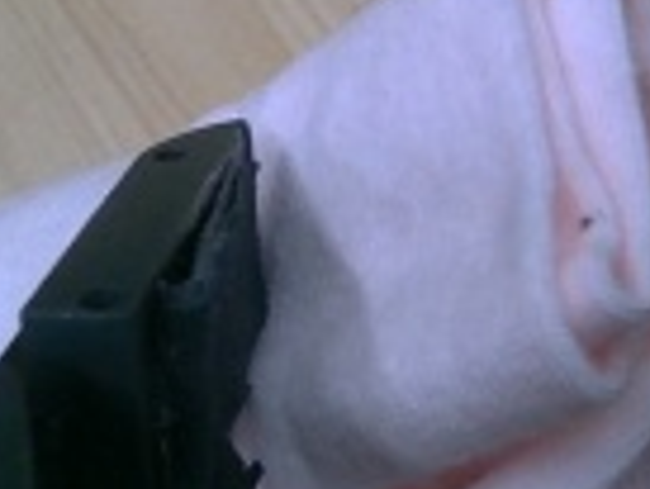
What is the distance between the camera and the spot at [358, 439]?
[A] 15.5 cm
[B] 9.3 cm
[B]
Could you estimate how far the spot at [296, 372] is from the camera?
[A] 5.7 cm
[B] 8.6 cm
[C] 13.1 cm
[B]
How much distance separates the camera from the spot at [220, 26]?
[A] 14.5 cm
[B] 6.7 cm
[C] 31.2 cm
[A]
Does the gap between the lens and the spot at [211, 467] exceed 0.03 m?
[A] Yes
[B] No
[A]
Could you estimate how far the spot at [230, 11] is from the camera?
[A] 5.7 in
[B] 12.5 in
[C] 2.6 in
[A]
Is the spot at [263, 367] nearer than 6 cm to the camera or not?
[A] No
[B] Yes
[A]
